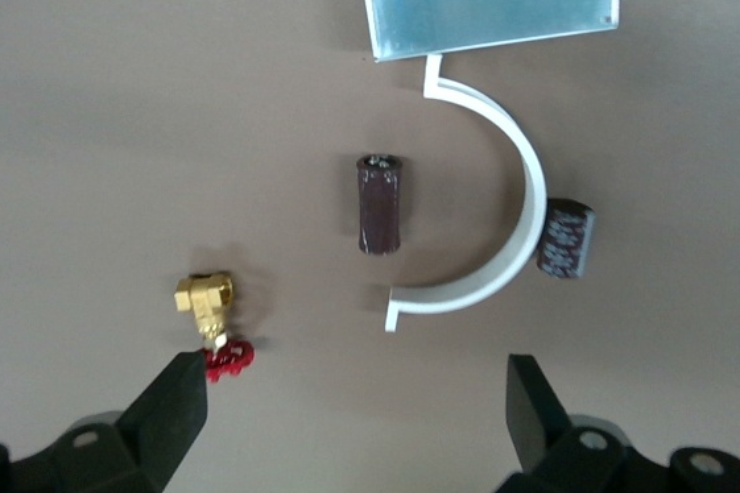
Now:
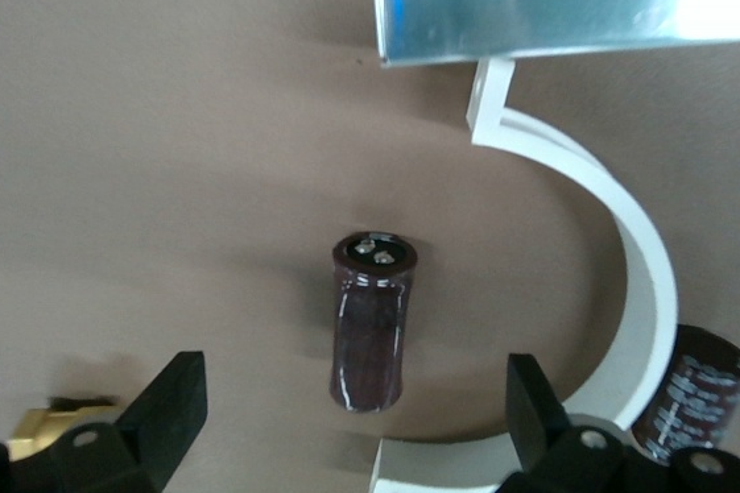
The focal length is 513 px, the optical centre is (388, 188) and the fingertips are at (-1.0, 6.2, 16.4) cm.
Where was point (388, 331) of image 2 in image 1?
[389, 203]
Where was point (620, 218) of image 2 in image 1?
[511, 138]
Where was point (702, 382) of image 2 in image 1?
[563, 223]
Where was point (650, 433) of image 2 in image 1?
[544, 260]
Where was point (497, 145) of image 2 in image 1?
[439, 98]
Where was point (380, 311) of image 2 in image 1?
[384, 193]
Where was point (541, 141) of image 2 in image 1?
[463, 95]
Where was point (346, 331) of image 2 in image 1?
[366, 206]
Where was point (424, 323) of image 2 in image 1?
[410, 207]
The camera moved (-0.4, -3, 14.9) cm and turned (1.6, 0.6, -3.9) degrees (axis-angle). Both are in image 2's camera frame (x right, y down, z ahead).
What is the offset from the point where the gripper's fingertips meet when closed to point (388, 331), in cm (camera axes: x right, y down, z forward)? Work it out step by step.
Same point in image 1: (389, 203)
Lens distortion: small
Without the rotation = (389, 203) rotated by (-1.6, -0.6, 3.9) degrees = (382, 217)
Disparity in y = 217 - 331 = -114 px
Pixels from centre = 217 - 188 = 29 px
Depth = (focal length * move down - pixels from centre * move ahead) / disparity = (513 * (-3) - 29 * 14.9) / (-114) = (-1539 - 432.1) / (-114) = -1971.1 / (-114) = 17.3 cm
Right of the camera = (x - centre x) * depth / focal length = (388 - 388) * 17.3 / 513 = 0.0 cm
Down from the camera = (y - centre y) * depth / focal length = (331 - 188) * 17.3 / 513 = 4.8 cm
Offset = (right, down, depth) - fingertips = (0.0, 4.8, 17.3) - (-1.0, 6.2, 16.4) = (1.0, -1.4, 0.9) cm
Between the fingers? maybe
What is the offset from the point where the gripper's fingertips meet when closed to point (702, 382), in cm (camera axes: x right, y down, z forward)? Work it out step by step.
Same point in image 1: (563, 223)
Lens distortion: small
Without the rotation = (563, 223) rotated by (-1.6, -0.6, 3.9) degrees = (554, 249)
Disparity in x = 554 - 702 = -148 px
Pixels from centre = 554 - 388 = 166 px
Depth = (focal length * move right - pixels from centre * move ahead) / disparity = (513 * (-0.4) - 166 * 14.9) / (-148) = (-205.2 - 2473.4) / (-148) = -2678.6 / (-148) = 18.1 cm
Right of the camera = (x - centre x) * depth / focal length = (702 - 388) * 18.1 / 513 = 11.1 cm
Down from the camera = (y - centre y) * depth / focal length = (382 - 188) * 18.1 / 513 = 6.8 cm
Offset = (right, down, depth) - fingertips = (11.1, 6.8, 18.1) - (-1.0, 6.2, 16.4) = (12.1, 0.6, 1.7) cm
Between the fingers? no
